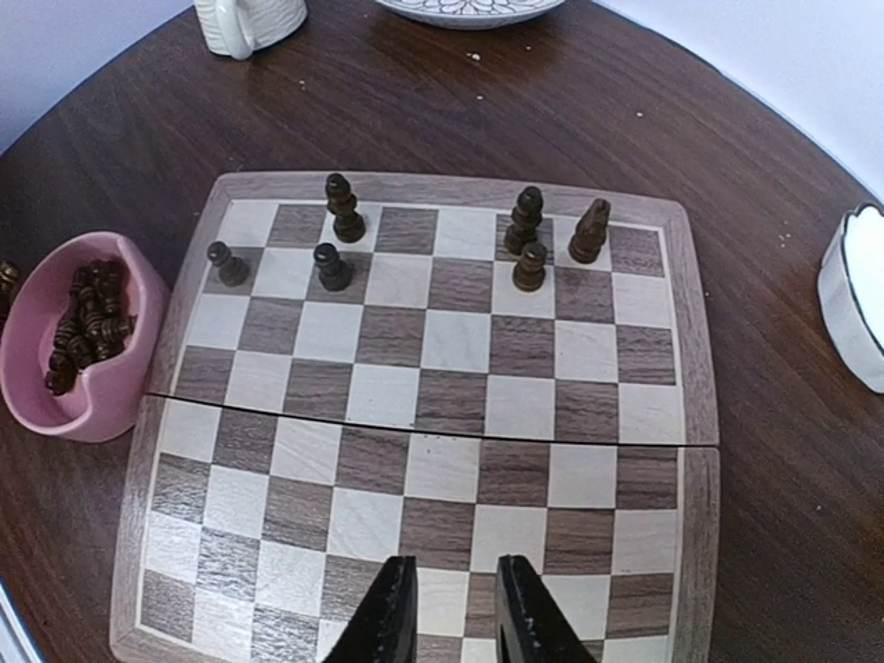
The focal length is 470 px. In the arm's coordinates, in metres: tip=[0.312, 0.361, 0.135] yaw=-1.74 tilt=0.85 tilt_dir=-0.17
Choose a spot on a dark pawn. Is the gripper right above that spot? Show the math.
Dark pawn: pixel (336, 275)
Spot straight below the gripper: (457, 557)
Offset right in the picture ≈ -0.056 m
Offset up in the picture ≈ 0.127 m
Picture right, in the arm's axes = (cos(yaw), sin(yaw)) = (cos(-1.74), sin(-1.74)) = (-0.168, -0.986)
Picture up, in the arm's axes = (-sin(yaw), cos(yaw)) = (0.986, -0.168)
Move = offset right × picture right + offset up × picture up = -0.056 × (-0.168, -0.986) + 0.127 × (0.986, -0.168) = (0.135, 0.034) m
Target = tip + move = (0.312, 0.361) + (0.135, 0.034) = (0.447, 0.395) m
Distance to move = √(0.135² + 0.034²) = 0.139 m
Lined up (within 0.02 m)? 0.139 ≥ 0.02, so no
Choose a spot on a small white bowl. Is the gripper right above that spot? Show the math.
Small white bowl: pixel (851, 272)
Spot straight below the gripper: (457, 557)
Offset right in the picture ≈ 0.244 m
Offset up in the picture ≈ 0.128 m
Picture right, in the arm's axes = (cos(yaw), sin(yaw)) = (cos(-1.74), sin(-1.74)) = (-0.168, -0.986)
Picture up, in the arm's axes = (-sin(yaw), cos(yaw)) = (0.986, -0.168)
Move = offset right × picture right + offset up × picture up = 0.244 × (-0.168, -0.986) + 0.128 × (0.986, -0.168) = (0.085, -0.262) m
Target = tip + move = (0.312, 0.361) + (0.085, -0.262) = (0.397, 0.099) m
Distance to move = √(0.085² + (-0.262)²) = 0.275 m
Lined up (within 0.02 m)? 0.275 ≥ 0.02, so no
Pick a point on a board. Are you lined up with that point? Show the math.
Board: pixel (456, 420)
Spot straight below the gripper: (457, 557)
Offset right in the picture ≈ 0.000 m
Offset up in the picture ≈ 0.060 m
Picture right, in the arm's axes = (cos(yaw), sin(yaw)) = (cos(-1.74), sin(-1.74)) = (-0.168, -0.986)
Picture up, in the arm's axes = (-sin(yaw), cos(yaw)) = (0.986, -0.168)
Move = offset right × picture right + offset up × picture up = 0.000 × (-0.168, -0.986) + 0.060 × (0.986, -0.168) = (0.059, -0.010) m
Target = tip + move = (0.312, 0.361) + (0.059, -0.010) = (0.371, 0.351) m
Distance to move = √(0.059² + (-0.010)²) = 0.060 m
Lined up (within 0.02 m)? 0.060 ≥ 0.02, so no
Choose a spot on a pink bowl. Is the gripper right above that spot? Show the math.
Pink bowl: pixel (97, 413)
Spot straight below the gripper: (457, 557)
Offset right in the picture ≈ -0.181 m
Offset up in the picture ≈ 0.053 m
Picture right, in the arm's axes = (cos(yaw), sin(yaw)) = (cos(-1.74), sin(-1.74)) = (-0.168, -0.986)
Picture up, in the arm's axes = (-sin(yaw), cos(yaw)) = (0.986, -0.168)
Move = offset right × picture right + offset up × picture up = -0.181 × (-0.168, -0.986) + 0.053 × (0.986, -0.168) = (0.083, 0.170) m
Target = tip + move = (0.312, 0.361) + (0.083, 0.170) = (0.395, 0.531) m
Distance to move = √(0.083² + 0.170²) = 0.189 m
Lined up (within 0.02 m)? 0.189 ≥ 0.02, so no
